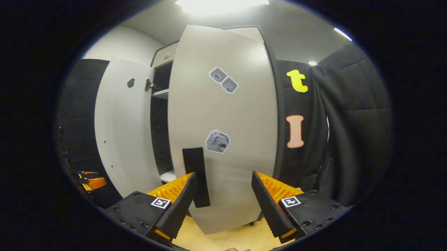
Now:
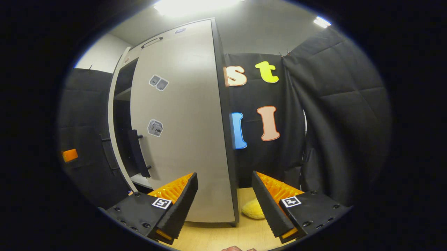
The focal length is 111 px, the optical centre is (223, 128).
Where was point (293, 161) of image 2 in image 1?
[311, 169]
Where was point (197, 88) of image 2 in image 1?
[260, 102]
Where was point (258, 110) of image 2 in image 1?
[287, 118]
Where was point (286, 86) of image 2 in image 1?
[314, 97]
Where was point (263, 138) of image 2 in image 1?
[289, 145]
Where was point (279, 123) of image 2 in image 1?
[304, 132]
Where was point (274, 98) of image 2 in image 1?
[302, 108]
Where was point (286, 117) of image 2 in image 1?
[311, 127]
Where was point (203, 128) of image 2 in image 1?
[261, 138]
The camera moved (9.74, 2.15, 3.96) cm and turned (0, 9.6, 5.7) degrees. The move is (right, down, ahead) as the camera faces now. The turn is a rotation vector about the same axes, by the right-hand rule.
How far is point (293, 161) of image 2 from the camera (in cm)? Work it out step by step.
Same point in image 1: (311, 169)
Lens distortion: too large to triangulate
Estimated depth: about 76.5 cm
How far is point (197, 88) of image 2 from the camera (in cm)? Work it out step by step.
Same point in image 1: (260, 102)
Lens distortion: too large to triangulate
Estimated depth: about 22.9 cm
